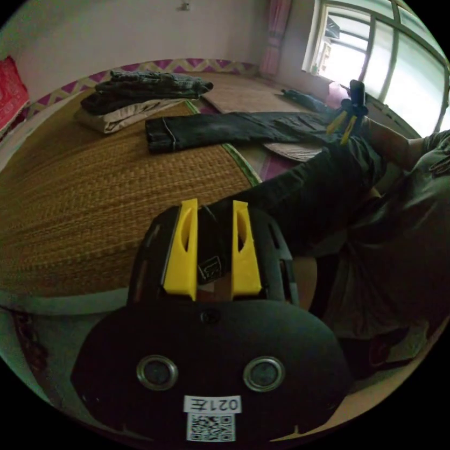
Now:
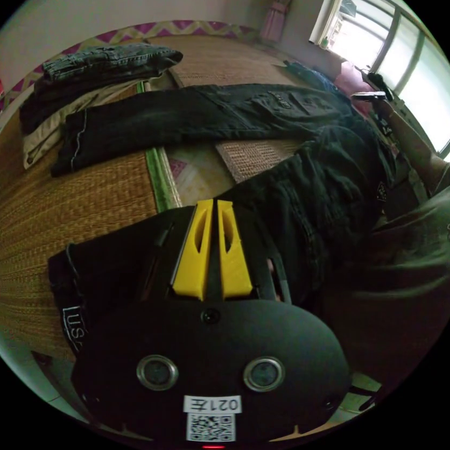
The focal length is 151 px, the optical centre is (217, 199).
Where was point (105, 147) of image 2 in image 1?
[182, 126]
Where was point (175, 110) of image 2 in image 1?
[219, 115]
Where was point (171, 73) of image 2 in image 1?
[205, 98]
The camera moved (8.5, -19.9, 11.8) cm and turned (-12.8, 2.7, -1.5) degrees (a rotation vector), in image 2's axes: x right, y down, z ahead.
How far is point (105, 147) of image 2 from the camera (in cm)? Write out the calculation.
Same point in image 1: (182, 126)
Lens distortion: too large to triangulate
Depth: about 21.1 cm
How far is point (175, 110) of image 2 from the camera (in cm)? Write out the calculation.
Same point in image 1: (219, 115)
Lens distortion: too large to triangulate
Depth: about 28.7 cm
